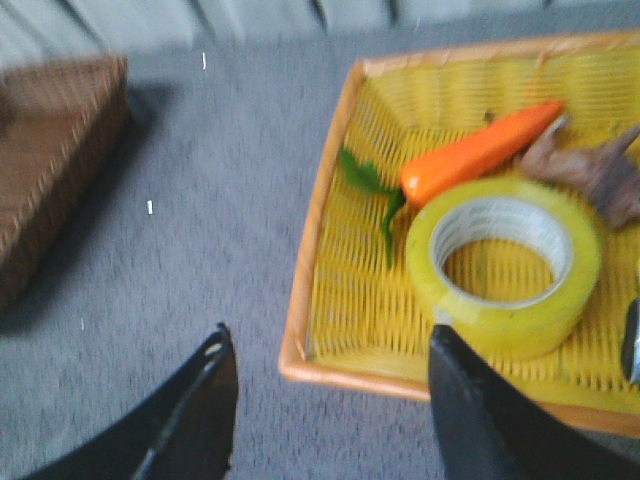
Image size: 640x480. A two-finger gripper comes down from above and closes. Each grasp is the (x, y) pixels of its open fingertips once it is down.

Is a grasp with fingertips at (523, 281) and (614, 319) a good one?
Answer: Yes

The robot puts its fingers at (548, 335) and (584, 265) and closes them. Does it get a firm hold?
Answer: No

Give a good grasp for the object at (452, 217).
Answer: [[529, 273], [613, 277]]

